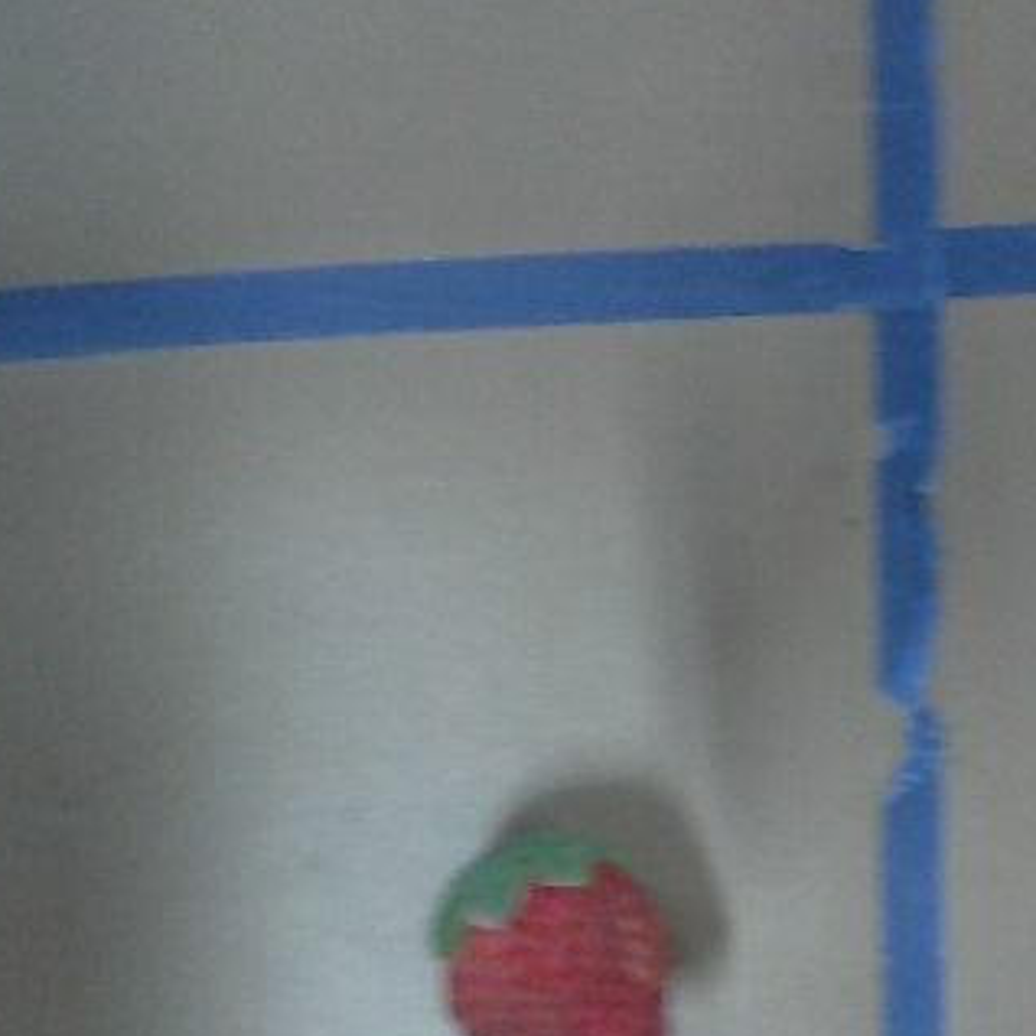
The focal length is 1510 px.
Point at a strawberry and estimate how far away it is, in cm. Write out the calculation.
Pixel: (552, 936)
Edge pixels: (443, 958), (668, 967)
Apparent size = √((668 − 443)² + (967 − 958)²) = 225 px
Actual size ≈ 3.0 cm
Distance from the camera = focal length × actual size ÷ apparent size = 1510 × 3.0 ÷ 225 = 20.1 cm
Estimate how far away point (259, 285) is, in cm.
21.2
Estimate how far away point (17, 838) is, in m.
0.224
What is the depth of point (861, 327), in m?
0.214
